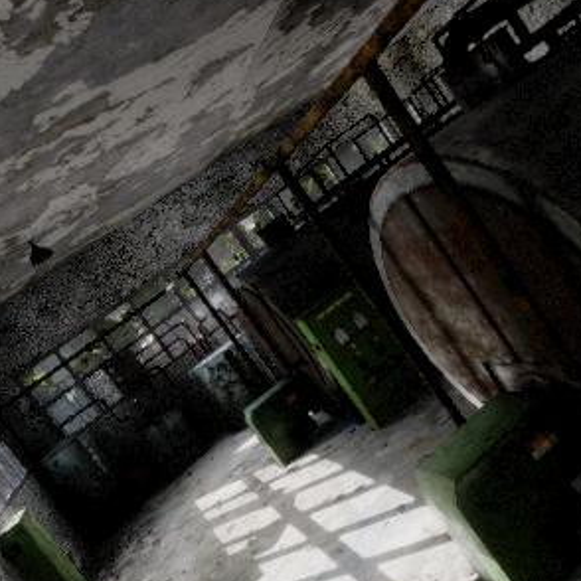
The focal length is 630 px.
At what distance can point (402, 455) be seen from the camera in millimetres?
9708

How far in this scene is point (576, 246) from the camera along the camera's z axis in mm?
4568

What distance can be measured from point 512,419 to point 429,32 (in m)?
18.8

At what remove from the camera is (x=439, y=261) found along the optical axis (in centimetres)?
610

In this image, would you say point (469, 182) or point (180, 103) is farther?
point (180, 103)

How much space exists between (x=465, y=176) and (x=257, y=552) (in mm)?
7199

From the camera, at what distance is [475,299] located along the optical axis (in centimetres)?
600

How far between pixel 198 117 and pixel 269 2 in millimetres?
3944

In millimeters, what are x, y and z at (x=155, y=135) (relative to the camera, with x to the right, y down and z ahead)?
(-2713, -3065, 12724)

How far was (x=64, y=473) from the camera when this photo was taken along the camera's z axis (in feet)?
55.0

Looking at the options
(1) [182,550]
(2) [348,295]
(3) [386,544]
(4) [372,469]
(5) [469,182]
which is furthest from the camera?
(1) [182,550]

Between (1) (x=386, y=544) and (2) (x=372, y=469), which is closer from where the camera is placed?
(1) (x=386, y=544)

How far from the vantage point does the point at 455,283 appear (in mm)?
6102

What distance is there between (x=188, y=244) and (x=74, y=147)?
966cm

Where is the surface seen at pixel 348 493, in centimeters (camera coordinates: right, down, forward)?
(90, 316, 970)

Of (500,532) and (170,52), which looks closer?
(500,532)

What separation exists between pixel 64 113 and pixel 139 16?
1.88 metres

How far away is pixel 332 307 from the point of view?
11213mm

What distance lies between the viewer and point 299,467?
1214 cm

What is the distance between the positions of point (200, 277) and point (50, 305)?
3892 centimetres

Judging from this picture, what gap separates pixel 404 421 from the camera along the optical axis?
10870 mm

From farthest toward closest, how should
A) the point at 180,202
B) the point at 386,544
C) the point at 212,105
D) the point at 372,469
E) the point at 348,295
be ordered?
the point at 180,202
the point at 212,105
the point at 348,295
the point at 372,469
the point at 386,544

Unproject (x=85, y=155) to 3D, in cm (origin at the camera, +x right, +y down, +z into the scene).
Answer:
(-353, -230, 1092)
